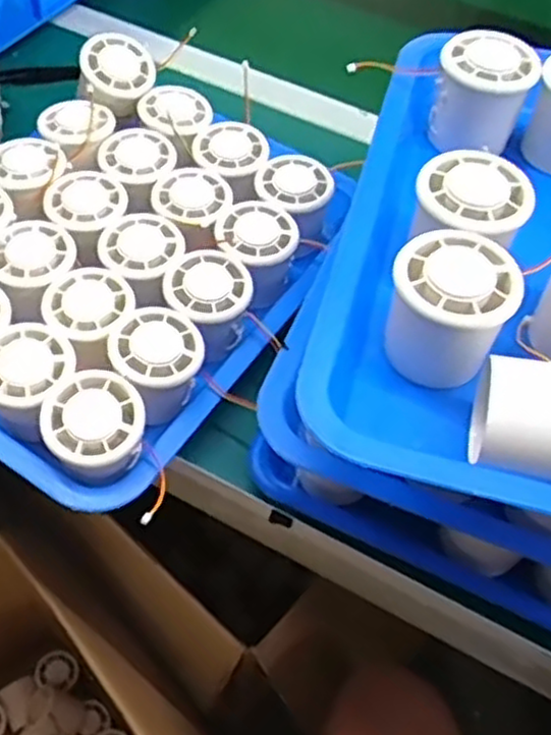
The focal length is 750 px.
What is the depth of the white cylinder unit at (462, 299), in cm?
35.9
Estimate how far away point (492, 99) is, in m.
0.429
